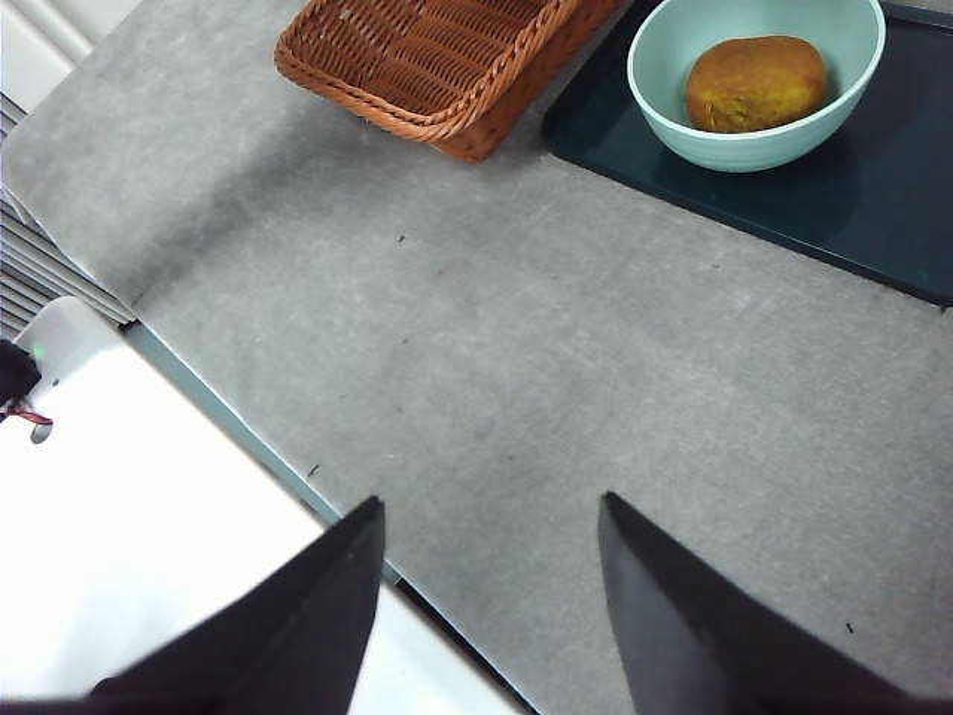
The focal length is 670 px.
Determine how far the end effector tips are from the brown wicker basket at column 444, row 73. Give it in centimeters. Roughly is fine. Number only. 43
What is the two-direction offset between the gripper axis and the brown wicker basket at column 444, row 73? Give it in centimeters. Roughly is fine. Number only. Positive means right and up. (-3, 9)
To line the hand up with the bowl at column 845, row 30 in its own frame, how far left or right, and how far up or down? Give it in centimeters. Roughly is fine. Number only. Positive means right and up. (18, 10)
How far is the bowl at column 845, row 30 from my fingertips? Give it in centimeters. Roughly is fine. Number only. 35
